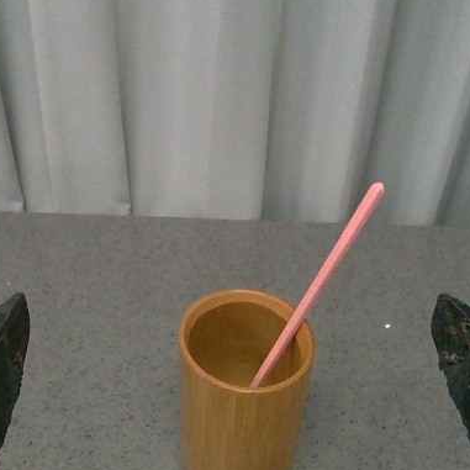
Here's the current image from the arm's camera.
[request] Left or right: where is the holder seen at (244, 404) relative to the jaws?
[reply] right
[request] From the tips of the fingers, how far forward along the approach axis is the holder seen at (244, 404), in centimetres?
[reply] 10 cm
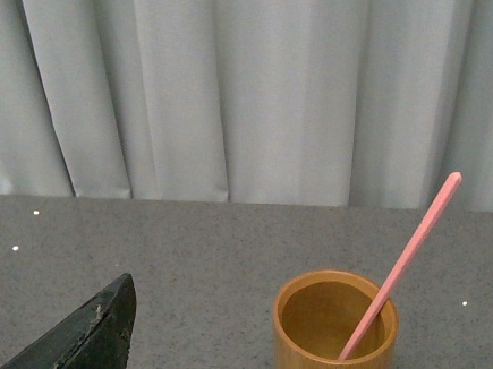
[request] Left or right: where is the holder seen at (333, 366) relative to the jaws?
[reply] right
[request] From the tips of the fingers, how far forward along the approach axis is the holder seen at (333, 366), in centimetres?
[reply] 10 cm
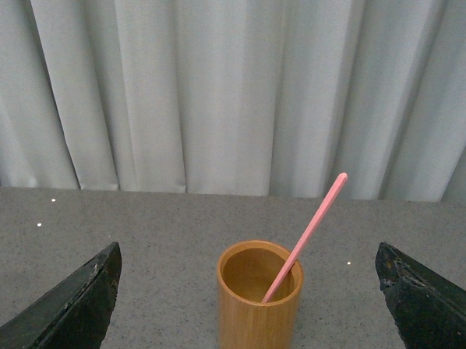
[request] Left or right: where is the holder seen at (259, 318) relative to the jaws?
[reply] right
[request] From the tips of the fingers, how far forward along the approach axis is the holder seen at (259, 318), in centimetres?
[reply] 10 cm
